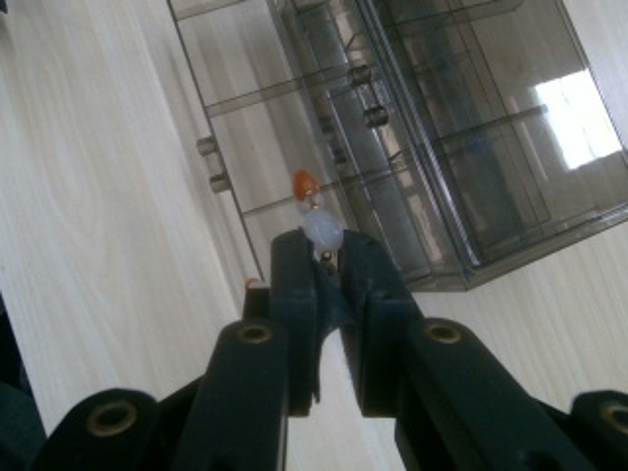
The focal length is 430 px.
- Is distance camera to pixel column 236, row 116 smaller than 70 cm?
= yes
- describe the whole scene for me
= A wrist-view shot looks down at a pale wood-grain surface with an open, transparent divided box on it. Dark gripper jaws come in from the bottom and pinch a small item with a whitish bead and an orange bead. Bright light reflects off the box on the right side.
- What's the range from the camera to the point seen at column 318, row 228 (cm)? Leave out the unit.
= 9.7
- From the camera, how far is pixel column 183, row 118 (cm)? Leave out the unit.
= 30.5
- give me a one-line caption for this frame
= A black two-fingered gripper holds a small piece with white and orange beads over an open clear plastic box on a light wood-grain surface.
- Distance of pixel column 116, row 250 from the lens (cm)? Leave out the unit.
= 28.0
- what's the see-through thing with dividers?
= a clear plastic compartment box
